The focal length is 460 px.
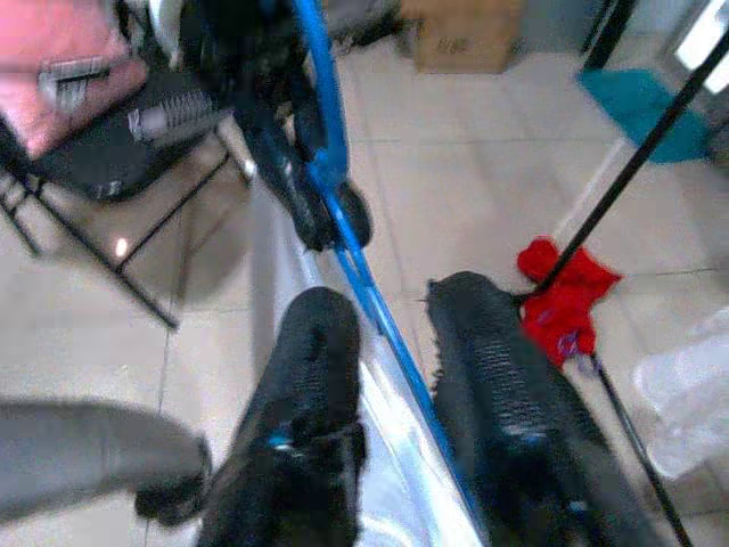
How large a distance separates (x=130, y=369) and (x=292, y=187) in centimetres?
94.2

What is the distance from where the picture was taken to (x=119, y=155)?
81.2 cm

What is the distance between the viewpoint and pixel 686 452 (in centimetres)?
61.7

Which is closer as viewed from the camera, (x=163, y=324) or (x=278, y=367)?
(x=278, y=367)

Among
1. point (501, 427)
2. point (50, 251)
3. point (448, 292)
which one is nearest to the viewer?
point (501, 427)

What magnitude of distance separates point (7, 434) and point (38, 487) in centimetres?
4.5

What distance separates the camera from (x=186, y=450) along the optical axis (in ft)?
1.72

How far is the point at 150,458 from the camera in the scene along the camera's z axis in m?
0.45

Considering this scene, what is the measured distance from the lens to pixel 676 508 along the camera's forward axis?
0.84 metres

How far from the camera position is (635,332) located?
1.02m

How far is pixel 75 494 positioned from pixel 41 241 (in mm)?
1001

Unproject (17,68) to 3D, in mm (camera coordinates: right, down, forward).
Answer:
(-570, -325, 751)

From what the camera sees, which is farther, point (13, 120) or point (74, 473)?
point (13, 120)

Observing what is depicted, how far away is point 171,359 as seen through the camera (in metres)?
0.96

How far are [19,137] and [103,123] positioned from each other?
0.434ft

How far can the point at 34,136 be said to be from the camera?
796 millimetres

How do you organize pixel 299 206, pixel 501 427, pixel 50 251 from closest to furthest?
pixel 501 427 → pixel 299 206 → pixel 50 251

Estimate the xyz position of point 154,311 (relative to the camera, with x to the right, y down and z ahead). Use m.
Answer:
(-0.451, 0.095, 0.977)

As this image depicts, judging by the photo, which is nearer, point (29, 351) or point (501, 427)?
point (501, 427)

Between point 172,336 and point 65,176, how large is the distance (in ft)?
1.25

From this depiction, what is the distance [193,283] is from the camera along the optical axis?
3.500 feet

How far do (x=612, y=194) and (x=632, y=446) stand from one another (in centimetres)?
50.5

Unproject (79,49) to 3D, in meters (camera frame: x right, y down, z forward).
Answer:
(-0.504, -0.383, 0.804)
